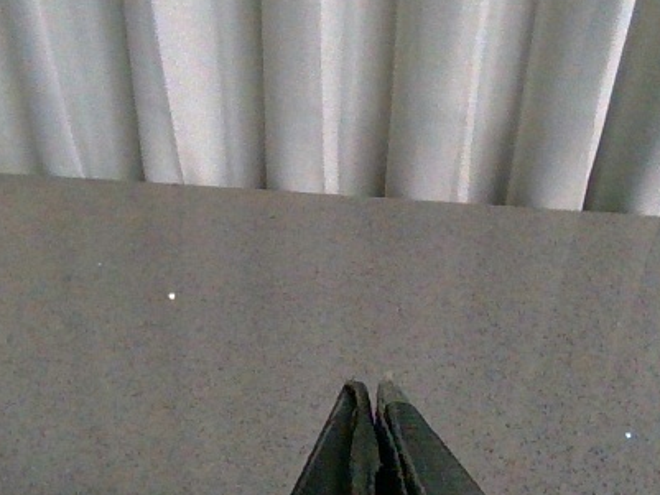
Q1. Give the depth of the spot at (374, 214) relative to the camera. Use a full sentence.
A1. Measured from the camera, the spot at (374, 214) is 68.7 centimetres away.

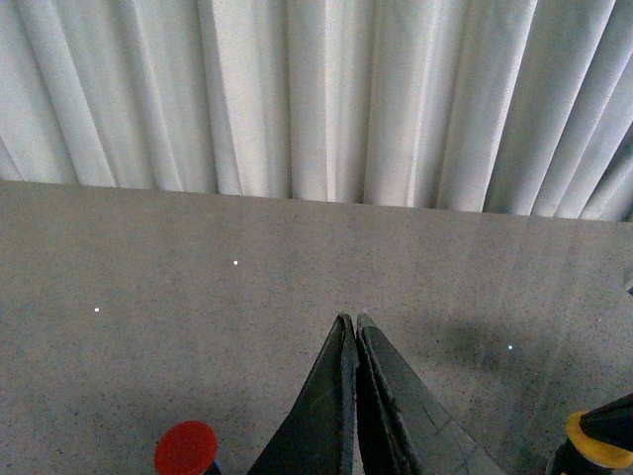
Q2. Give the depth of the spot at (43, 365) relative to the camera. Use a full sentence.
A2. Measured from the camera, the spot at (43, 365) is 39.1 centimetres away.

